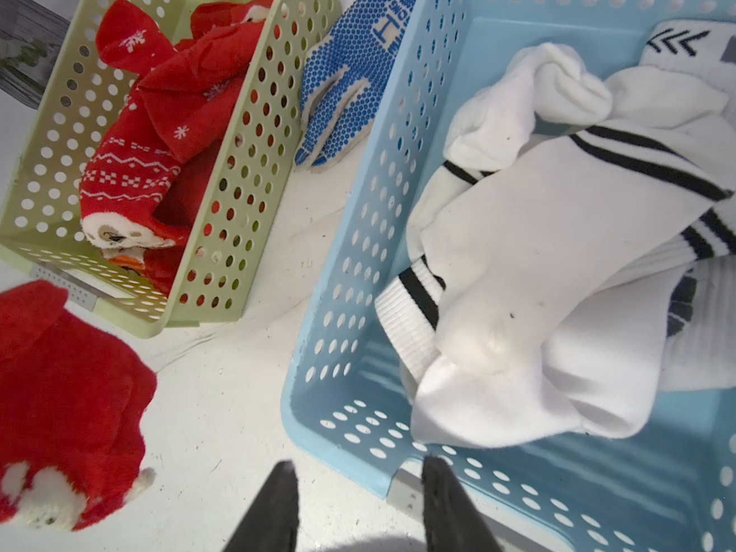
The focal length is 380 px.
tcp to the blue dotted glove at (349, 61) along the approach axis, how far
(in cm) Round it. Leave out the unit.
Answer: 28
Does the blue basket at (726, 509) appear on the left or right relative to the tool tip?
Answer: right
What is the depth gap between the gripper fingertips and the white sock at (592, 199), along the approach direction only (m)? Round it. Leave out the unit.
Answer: 0.11
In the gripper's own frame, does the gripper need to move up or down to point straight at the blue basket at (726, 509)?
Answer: down
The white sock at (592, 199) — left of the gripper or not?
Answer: No.
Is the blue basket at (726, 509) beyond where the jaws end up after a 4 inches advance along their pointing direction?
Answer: No.
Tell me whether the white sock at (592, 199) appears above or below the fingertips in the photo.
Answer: Above.
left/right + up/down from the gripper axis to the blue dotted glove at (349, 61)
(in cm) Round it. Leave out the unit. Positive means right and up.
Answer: -1, 9
